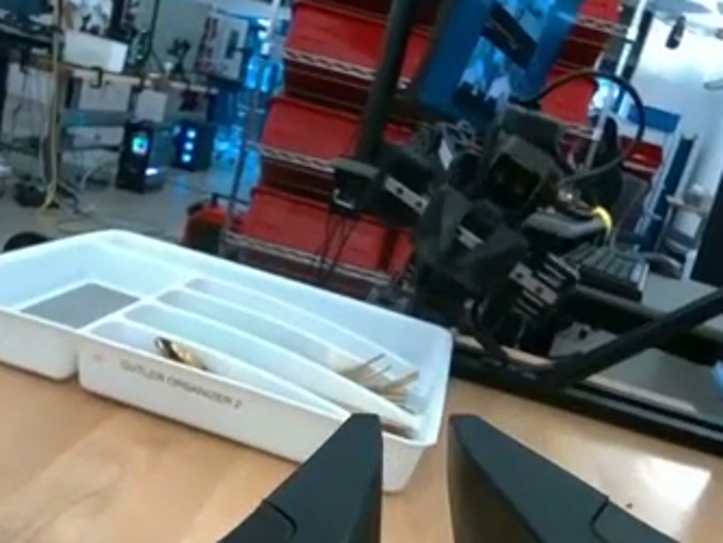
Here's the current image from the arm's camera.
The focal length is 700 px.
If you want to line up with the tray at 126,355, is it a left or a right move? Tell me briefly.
Left, as far as I can tell.
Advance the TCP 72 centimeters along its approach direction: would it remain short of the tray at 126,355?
no
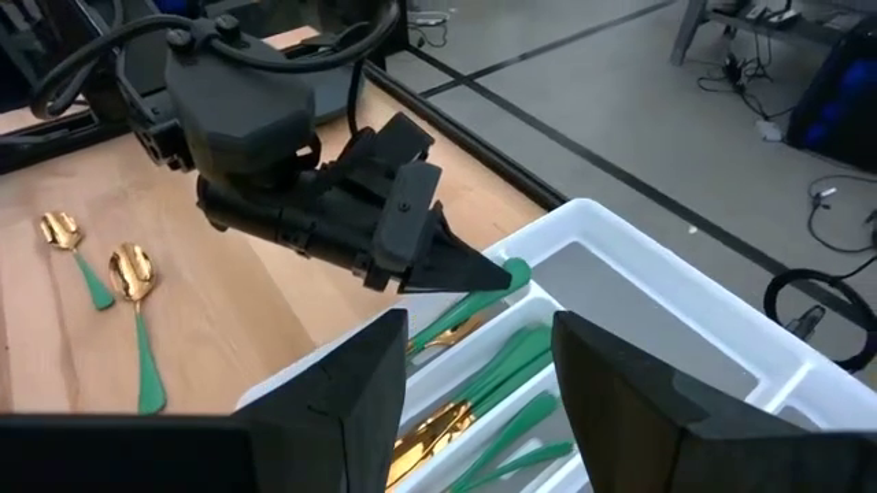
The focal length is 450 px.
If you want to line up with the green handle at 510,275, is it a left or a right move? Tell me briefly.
Right, as far as I can tell.
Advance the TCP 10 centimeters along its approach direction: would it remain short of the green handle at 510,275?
yes
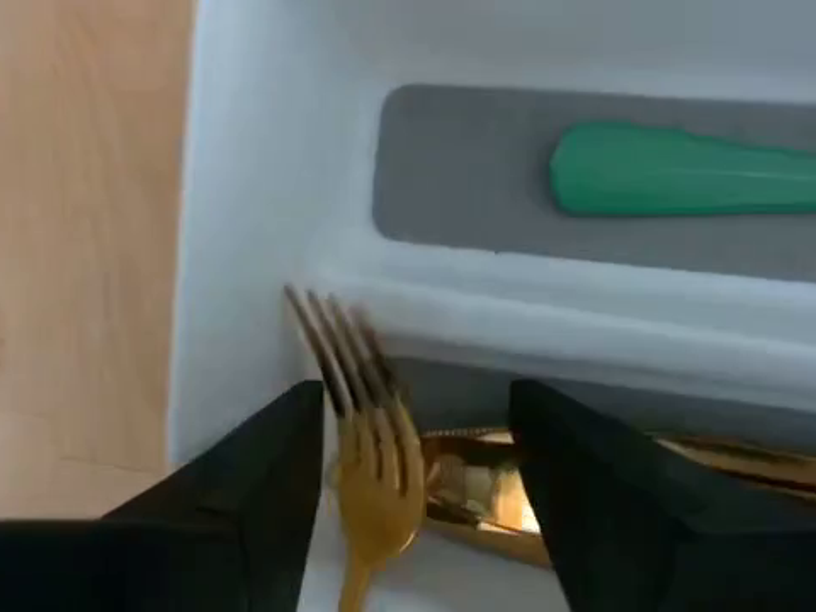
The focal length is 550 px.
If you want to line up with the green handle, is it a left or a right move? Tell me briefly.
Right, as far as I can tell.
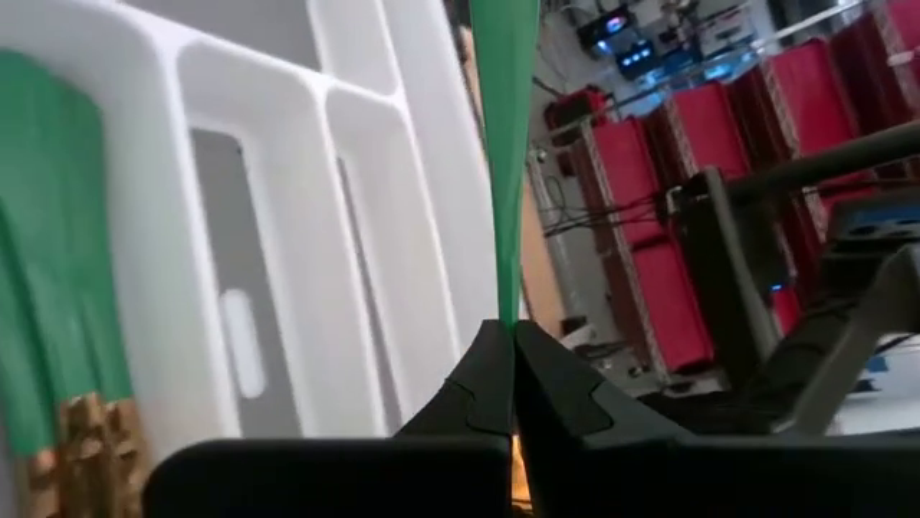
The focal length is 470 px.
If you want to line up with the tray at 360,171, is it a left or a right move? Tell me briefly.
Left, as far as I can tell.
